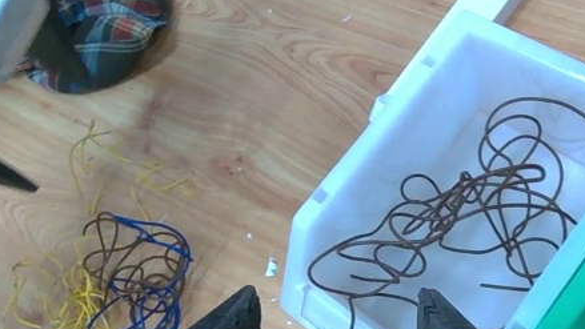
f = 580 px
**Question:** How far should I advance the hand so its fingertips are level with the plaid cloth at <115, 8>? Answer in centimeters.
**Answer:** 33.0 centimeters

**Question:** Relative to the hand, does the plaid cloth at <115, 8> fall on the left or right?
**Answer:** Left

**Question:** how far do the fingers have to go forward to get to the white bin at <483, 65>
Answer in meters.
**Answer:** 0.181 meters

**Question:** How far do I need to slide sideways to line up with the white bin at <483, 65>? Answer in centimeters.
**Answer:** Right 6.9 centimeters

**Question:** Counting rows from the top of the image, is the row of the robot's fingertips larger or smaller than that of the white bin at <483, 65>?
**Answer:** Larger

